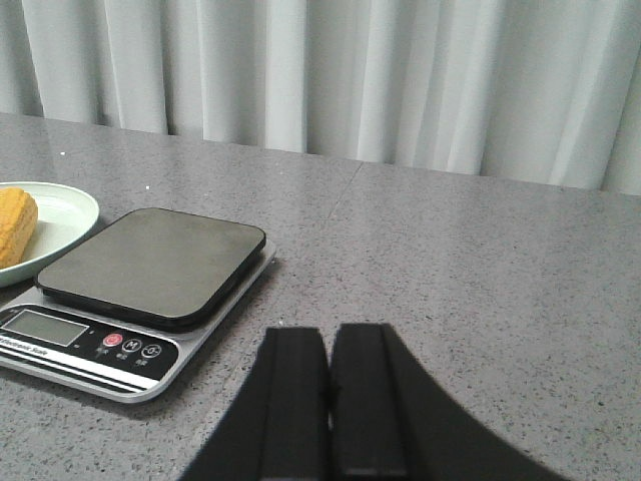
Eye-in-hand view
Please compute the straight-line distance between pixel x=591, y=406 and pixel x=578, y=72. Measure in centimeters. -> about 47.0 centimeters
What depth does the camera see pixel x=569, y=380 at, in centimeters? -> about 34.1 centimeters
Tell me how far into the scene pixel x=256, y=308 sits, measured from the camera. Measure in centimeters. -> about 40.0 centimeters
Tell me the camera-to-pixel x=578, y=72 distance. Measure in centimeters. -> about 63.4 centimeters
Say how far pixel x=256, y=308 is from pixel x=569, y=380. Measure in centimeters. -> about 23.3 centimeters
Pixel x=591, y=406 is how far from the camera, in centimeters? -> about 32.1 centimeters
